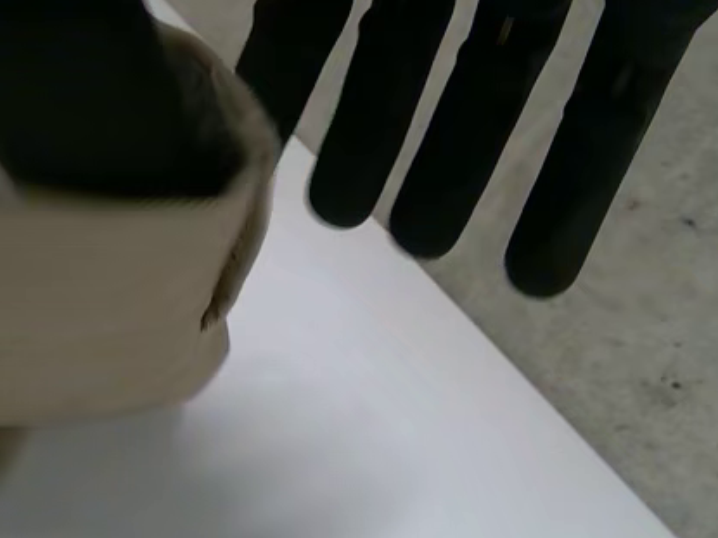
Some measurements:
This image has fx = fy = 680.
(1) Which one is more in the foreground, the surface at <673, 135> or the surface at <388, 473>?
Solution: The surface at <388, 473>.
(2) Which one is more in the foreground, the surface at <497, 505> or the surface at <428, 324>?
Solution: The surface at <497, 505>.
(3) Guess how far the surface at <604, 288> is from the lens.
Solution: About 20.8 inches.
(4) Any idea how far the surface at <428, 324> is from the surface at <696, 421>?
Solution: About 8.0 inches.
